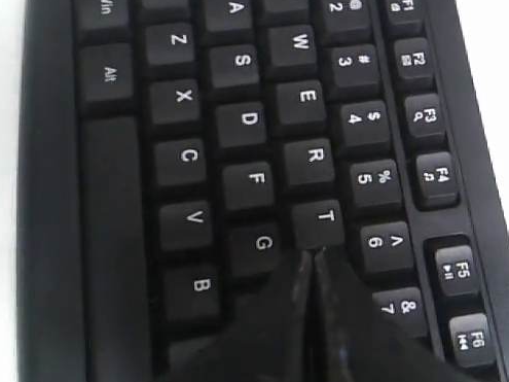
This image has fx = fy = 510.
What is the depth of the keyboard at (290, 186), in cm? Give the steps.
Physical span: about 14.3 cm
Opposite edges: (19, 192), (493, 183)
Span in pixels = sqrt((493 - 19)^2 + (192 - 183)^2) = 474 px
Distance from the camera = focal length * physical span / span in pixels = 510 * 14.3 / 474 = 15.4 cm
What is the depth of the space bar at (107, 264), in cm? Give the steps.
Physical span: about 1.7 cm
Opposite edges: (87, 266), (145, 263)
Span in pixels = sqrt((145 - 87)^2 + (266 - 263)^2) = 58 px
Distance from the camera = focal length * physical span / span in pixels = 510 * 1.7 / 58 = 14.9 cm
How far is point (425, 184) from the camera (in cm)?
15.1
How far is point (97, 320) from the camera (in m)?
0.140
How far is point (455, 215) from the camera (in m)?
0.154
